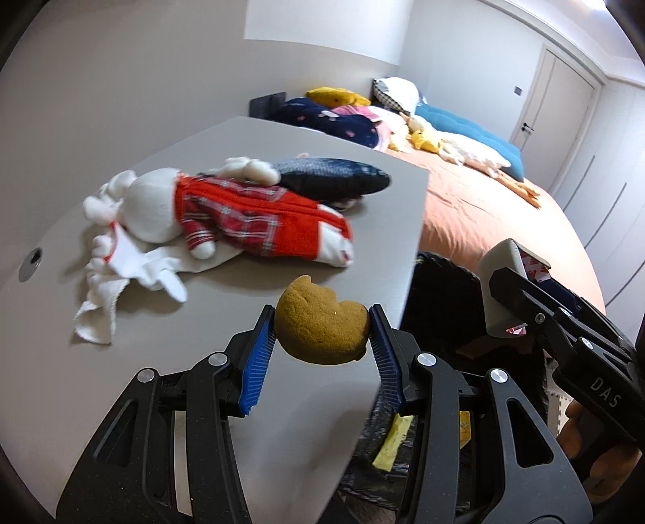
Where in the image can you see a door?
[560, 101]

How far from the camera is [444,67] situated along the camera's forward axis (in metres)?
1.949

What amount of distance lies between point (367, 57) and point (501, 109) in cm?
199.6

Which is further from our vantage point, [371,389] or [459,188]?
[459,188]

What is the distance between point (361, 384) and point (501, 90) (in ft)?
10.707

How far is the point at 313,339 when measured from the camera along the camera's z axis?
0.322 ft

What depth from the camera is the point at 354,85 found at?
119.8 centimetres

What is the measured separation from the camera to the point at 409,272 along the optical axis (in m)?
0.272

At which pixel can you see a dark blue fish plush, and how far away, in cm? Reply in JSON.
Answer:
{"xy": [335, 177], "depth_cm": 29.0}

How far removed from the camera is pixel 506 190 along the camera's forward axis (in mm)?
1265

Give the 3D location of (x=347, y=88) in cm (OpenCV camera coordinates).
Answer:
(12.7, -92.8, 115.0)

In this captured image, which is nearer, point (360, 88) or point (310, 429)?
point (310, 429)

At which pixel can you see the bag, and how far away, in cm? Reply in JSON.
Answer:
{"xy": [440, 298], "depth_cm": 41.3}

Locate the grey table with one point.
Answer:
(81, 383)

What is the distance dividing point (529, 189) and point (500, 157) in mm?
317

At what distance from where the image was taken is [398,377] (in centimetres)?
7.1

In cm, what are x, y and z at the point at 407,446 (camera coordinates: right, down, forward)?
(16.3, 37.2, 36.3)

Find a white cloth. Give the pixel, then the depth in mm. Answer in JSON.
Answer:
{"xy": [121, 278], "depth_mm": 158}

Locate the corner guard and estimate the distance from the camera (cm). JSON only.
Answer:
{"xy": [495, 314], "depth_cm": 11.4}

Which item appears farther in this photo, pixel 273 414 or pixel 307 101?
pixel 307 101

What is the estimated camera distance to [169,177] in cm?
20.2

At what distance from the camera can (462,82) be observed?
1976 mm

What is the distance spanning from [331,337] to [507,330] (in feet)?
0.339
